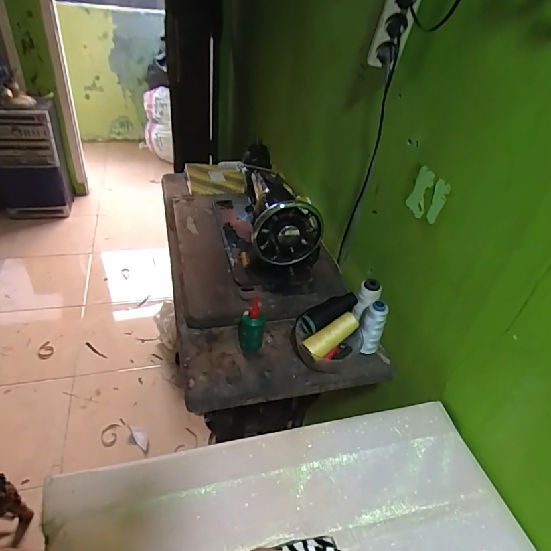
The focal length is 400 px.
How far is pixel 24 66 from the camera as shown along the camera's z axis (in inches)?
74.46

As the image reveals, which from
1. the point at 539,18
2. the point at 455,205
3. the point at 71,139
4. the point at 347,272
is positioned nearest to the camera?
the point at 539,18

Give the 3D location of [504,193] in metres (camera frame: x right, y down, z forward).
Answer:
(0.311, -0.111, 0.549)

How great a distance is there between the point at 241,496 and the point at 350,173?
0.80 meters

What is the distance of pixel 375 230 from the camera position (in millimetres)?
895

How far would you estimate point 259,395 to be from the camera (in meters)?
0.70

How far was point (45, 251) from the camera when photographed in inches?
79.54

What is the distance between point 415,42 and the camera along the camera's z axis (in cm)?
67.7

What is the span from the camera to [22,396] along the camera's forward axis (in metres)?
1.44

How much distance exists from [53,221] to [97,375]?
1.15 m

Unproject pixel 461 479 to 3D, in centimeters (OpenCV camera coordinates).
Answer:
(27.8, 30.6, 60.6)

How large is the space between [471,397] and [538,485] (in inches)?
5.60

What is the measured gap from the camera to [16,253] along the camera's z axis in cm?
203.3

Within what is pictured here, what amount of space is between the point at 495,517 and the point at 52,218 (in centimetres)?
243.5

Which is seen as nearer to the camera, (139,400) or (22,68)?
(139,400)

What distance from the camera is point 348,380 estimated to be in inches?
29.23

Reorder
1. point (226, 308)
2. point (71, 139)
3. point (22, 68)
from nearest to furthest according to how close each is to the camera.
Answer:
1. point (226, 308)
2. point (22, 68)
3. point (71, 139)

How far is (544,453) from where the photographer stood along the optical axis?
0.52 metres

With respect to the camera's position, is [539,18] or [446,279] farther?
[446,279]

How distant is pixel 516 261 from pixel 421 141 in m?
0.28

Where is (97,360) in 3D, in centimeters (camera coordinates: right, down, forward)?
(-70.8, 33.8, 161.3)

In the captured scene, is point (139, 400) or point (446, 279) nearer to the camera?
point (446, 279)

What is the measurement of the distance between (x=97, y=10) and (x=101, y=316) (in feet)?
5.49
